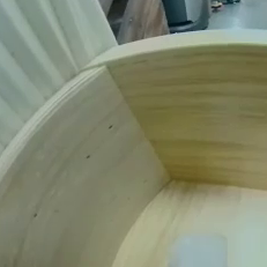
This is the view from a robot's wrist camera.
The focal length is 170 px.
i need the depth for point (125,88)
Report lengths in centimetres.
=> Somewhere near 9.0 centimetres.
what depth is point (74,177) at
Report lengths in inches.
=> It's about 3.6 inches away.
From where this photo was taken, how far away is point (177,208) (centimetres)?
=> Somewhere near 12.1 centimetres.
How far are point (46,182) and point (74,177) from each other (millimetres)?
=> roughly 14 millimetres
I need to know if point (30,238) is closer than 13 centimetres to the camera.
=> yes
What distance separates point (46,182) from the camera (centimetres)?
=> Approximately 8.1 centimetres.
